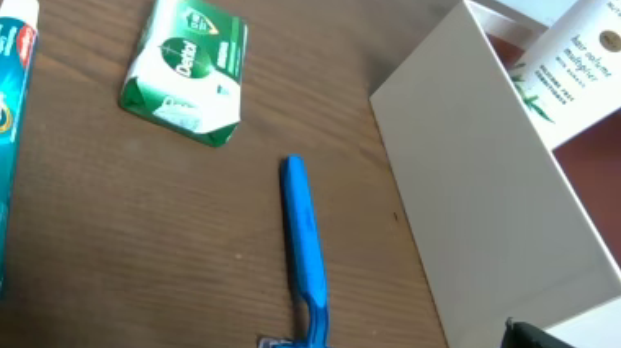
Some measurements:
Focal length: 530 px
Q1. Do you know how wide the green soap packet at (183, 82) is? (Unit: centimeters) No need to be exact. Spell it out.
A1. five centimetres

Q2. Find the distance between the green soap packet at (183, 82) and the camera. (Unit: centimeters) No need to be exact. Spell it out.
A2. twenty-six centimetres

